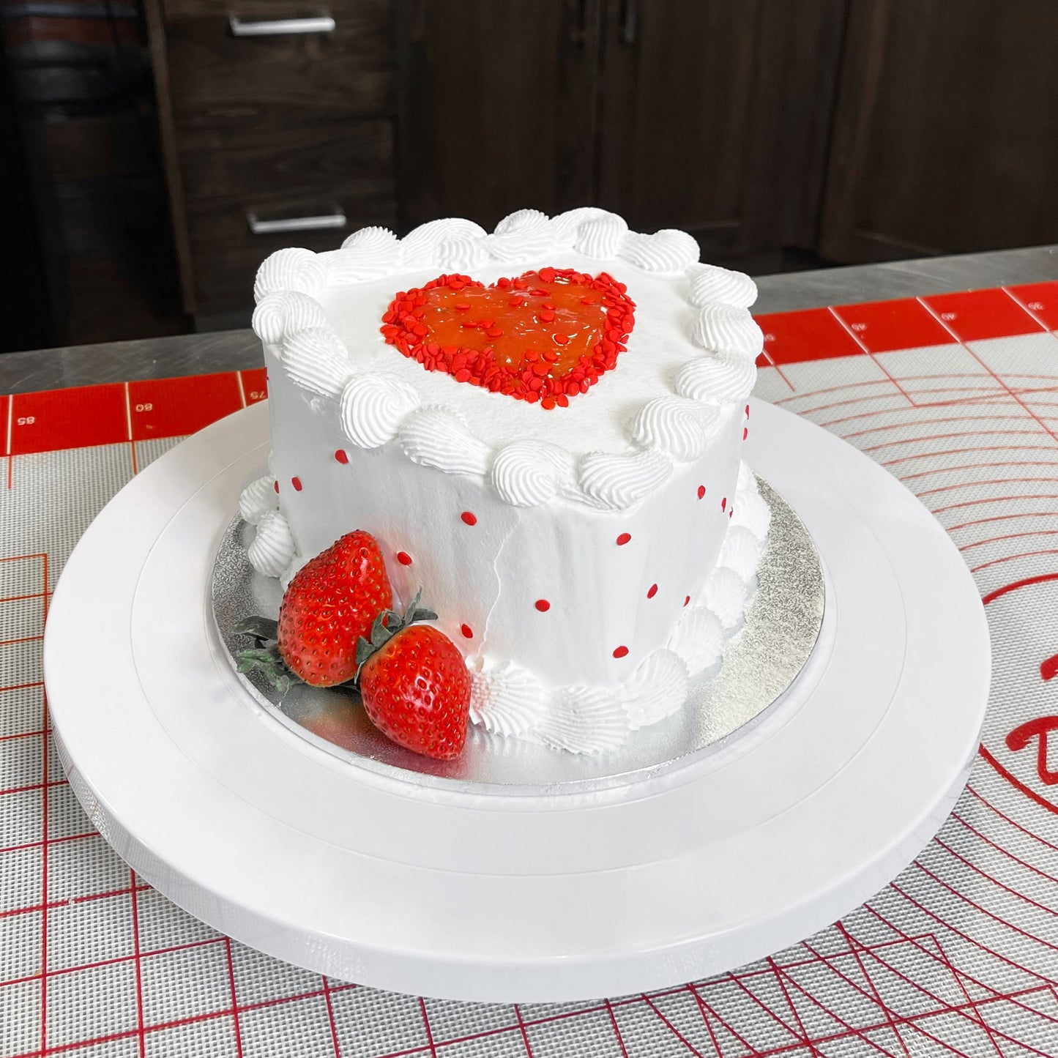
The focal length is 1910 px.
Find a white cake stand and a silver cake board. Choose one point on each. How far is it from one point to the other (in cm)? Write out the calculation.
White cake stand: at (514, 853), depth ≈ 52.5 cm
Silver cake board: at (546, 766), depth ≈ 55.5 cm
Offset in the image plane ≈ 2.2 cm
Depth offset = 55.5 - 52.5 = 3.0 cm
Total distance = √(offset in the image plane² + depth offset²) = √(2.2² + 3.0²) = 3.7 cm
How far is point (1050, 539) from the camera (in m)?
0.70
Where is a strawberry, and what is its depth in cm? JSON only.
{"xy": [416, 684], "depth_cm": 54.0}
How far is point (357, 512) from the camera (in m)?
0.58
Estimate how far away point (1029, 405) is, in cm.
77.6
